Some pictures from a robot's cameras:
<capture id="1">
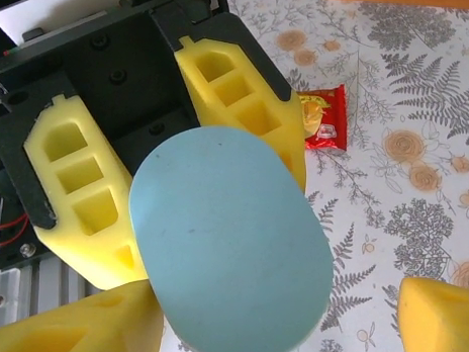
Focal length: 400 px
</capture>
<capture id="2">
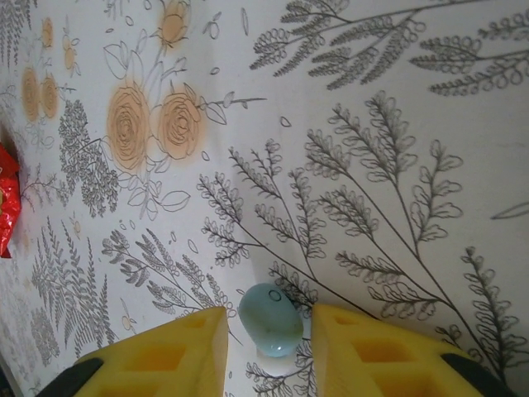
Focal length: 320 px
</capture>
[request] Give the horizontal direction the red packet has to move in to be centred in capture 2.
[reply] right
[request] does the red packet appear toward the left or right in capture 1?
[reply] right
